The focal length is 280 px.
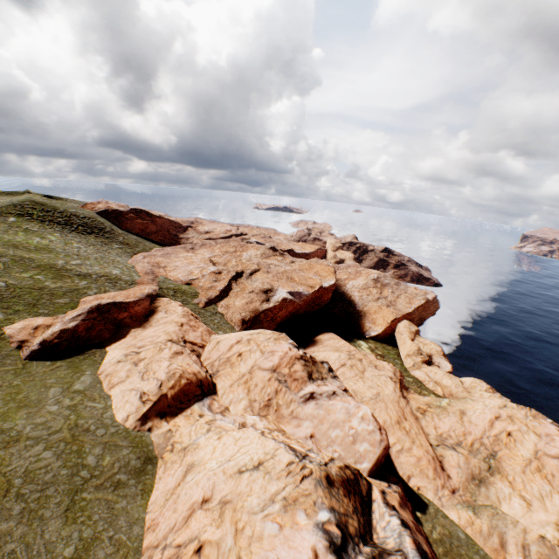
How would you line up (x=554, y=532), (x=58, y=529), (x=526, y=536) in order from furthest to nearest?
(x=554, y=532)
(x=526, y=536)
(x=58, y=529)

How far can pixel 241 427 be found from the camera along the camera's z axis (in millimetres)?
19438

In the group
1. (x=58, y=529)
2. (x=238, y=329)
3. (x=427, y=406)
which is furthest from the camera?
(x=238, y=329)

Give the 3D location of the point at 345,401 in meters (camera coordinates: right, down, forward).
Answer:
(5.26, 9.72, 22.30)

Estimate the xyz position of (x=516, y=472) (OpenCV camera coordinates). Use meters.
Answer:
(19.77, 16.05, 23.30)

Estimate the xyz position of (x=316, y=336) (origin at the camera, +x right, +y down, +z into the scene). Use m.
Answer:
(5.89, 9.08, 44.34)

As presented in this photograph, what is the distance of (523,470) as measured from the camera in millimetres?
23359

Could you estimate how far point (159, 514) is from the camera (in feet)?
43.4

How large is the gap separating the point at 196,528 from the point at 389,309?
172 ft

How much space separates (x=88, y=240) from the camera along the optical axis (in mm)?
49844

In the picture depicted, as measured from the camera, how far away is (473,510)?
65.0 feet

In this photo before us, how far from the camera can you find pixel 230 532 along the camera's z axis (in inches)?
423

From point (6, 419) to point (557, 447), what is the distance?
40.7 meters

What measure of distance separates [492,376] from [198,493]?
180 feet

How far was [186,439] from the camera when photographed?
678 inches

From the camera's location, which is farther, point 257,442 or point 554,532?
point 554,532

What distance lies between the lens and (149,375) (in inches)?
827

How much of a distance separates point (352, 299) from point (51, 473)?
57446 millimetres

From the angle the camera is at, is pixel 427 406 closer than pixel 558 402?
Yes

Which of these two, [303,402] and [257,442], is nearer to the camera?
[257,442]

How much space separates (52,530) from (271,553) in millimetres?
9484

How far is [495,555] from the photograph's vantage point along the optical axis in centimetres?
1781

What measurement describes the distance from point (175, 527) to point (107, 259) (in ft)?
142
